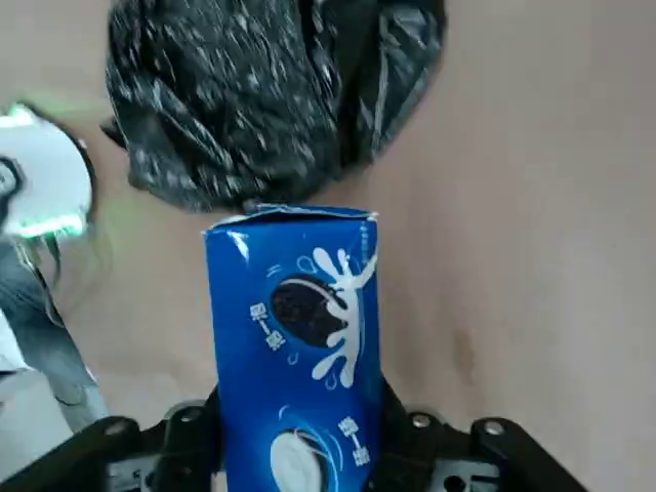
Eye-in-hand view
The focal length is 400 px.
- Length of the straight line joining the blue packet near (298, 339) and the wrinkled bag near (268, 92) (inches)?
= 15.1
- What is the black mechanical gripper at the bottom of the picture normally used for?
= Grasping and holding objects
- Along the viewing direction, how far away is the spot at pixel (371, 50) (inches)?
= 12.7
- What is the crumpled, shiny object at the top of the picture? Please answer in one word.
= Bag
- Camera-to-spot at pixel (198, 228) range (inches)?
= 21.4
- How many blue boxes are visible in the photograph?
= One blue box
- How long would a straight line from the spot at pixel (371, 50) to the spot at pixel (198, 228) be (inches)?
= 13.2
